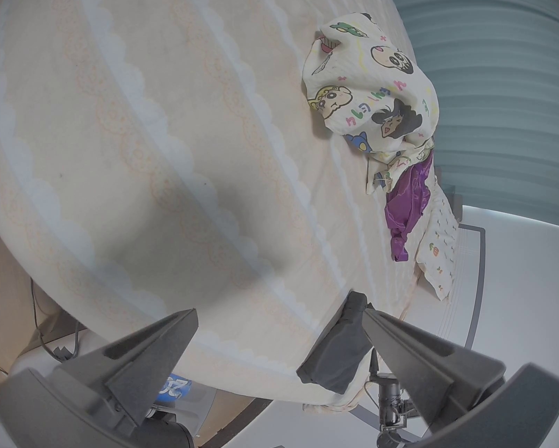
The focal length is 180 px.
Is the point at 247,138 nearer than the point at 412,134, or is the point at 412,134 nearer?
the point at 247,138

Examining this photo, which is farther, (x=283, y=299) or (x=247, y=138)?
(x=283, y=299)

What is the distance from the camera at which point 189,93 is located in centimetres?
9.4

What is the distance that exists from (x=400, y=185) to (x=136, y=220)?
407 mm

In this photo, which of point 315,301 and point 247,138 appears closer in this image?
point 247,138

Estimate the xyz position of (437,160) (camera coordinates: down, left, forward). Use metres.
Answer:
(-0.545, -1.352, 1.193)

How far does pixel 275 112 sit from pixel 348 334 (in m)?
0.324

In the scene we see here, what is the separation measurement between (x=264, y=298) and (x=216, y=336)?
56 mm

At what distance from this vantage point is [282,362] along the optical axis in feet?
0.670

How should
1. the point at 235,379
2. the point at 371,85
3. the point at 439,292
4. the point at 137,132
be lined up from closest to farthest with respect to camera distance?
the point at 137,132 → the point at 371,85 → the point at 235,379 → the point at 439,292

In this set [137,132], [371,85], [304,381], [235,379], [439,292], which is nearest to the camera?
[137,132]

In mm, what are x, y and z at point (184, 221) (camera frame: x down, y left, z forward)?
(-2, 61, 108)

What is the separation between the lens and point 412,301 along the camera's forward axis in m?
0.876

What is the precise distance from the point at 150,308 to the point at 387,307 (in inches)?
27.51

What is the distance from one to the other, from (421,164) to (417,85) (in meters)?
0.265

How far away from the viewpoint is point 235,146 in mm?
124

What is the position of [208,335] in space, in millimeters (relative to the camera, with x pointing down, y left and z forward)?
(92, 59, 129)

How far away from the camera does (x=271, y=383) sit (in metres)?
0.201

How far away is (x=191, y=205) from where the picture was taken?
0.110 meters

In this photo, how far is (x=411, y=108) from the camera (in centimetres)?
12.7

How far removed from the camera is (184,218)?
0.354ft

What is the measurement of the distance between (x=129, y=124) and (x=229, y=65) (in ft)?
0.276

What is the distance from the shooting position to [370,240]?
31.2 cm
